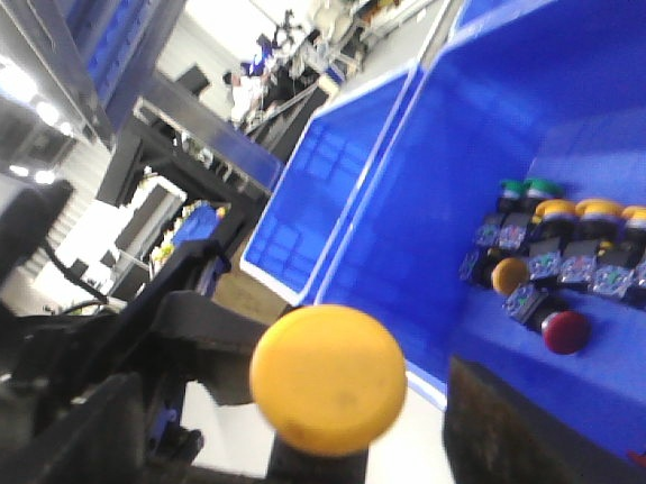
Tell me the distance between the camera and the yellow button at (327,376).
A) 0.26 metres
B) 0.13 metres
B) 0.13 metres
